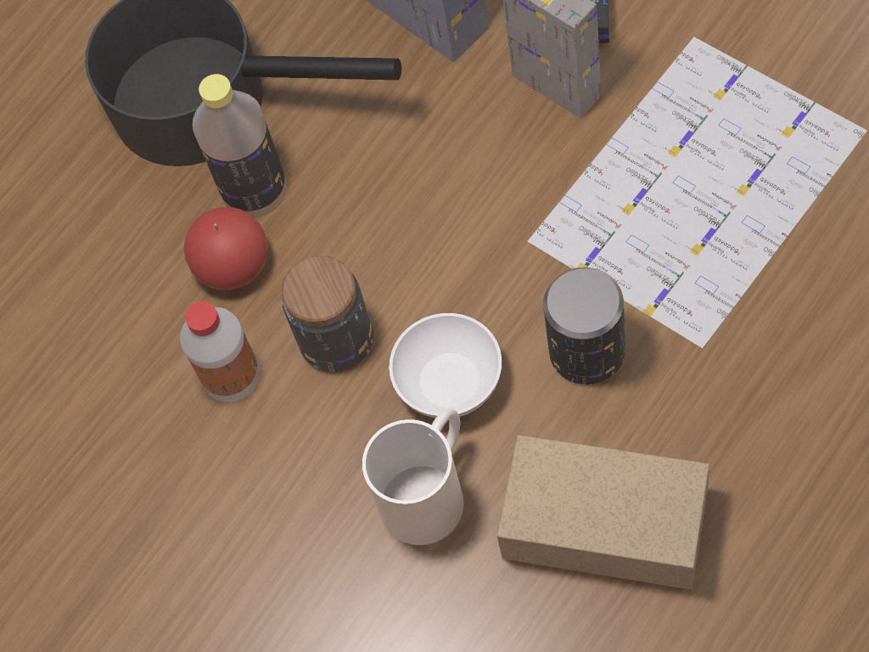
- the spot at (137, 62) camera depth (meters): 2.0
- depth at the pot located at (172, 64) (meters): 1.9
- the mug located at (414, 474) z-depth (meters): 1.7
